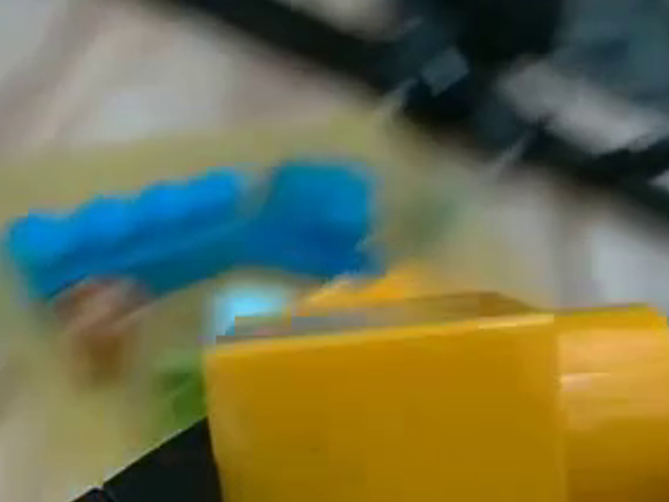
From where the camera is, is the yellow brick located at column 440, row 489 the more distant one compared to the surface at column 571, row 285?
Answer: no
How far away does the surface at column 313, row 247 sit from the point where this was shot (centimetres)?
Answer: Roughly 46.0 cm from the viewpoint.
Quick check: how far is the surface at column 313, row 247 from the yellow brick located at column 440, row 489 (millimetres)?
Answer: Looks like 382 mm.
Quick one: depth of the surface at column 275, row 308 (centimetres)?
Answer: Roughly 41.2 cm from the viewpoint.
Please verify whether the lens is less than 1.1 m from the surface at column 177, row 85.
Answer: yes
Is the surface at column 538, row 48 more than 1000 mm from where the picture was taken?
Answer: no
